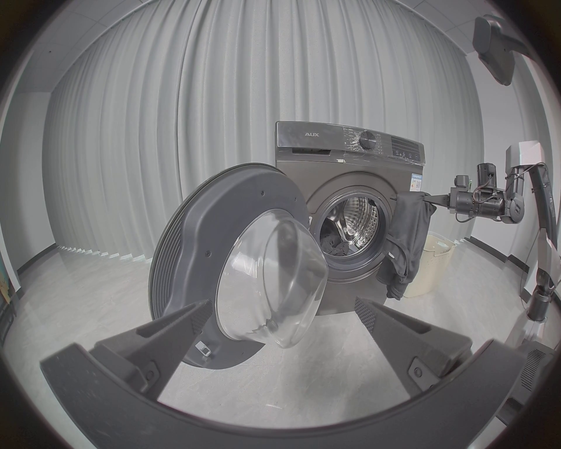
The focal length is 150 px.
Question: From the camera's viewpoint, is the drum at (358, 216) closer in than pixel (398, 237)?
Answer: No

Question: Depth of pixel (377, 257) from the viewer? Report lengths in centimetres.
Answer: Approximately 58 cm.

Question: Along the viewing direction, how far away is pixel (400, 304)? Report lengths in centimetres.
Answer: About 69 cm from the camera.

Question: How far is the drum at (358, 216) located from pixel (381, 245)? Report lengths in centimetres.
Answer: Around 24 cm.

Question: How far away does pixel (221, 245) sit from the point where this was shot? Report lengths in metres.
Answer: The depth is 0.20 m.

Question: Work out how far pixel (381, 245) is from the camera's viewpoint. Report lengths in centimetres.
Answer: Somewhere near 57 cm.

